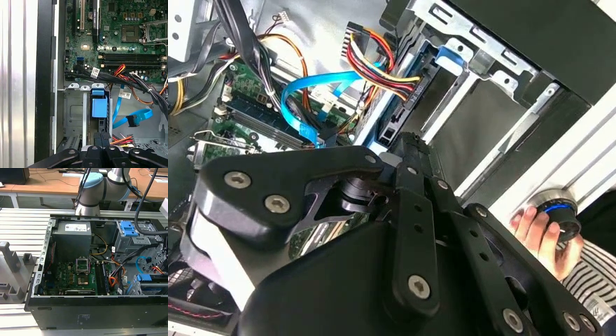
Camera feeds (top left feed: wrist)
Of the surface at (41, 95) and the surface at (116, 8), which sits deeper in the scene?
the surface at (116, 8)

From the camera's point of view, which is nearer: the motherboard near (120, 35) or the blue carrier near (99, 105)?
the blue carrier

Let me know the depth of the surface at (101, 131). (Unit: cm)
19.6 cm

How much distance lies between the motherboard near (120, 35) and the blue carrier near (99, 105), point to point in cm?
21.6 cm

distance from the surface at (103, 80) to the surface at (101, 131) in cm?
10.4 cm

Depth to the surface at (164, 36), please. (Unit: cm)
32.4 cm

Tell me how far into the scene the surface at (118, 94) sits, measured from the camera. (Unit: cm)
34.5 cm

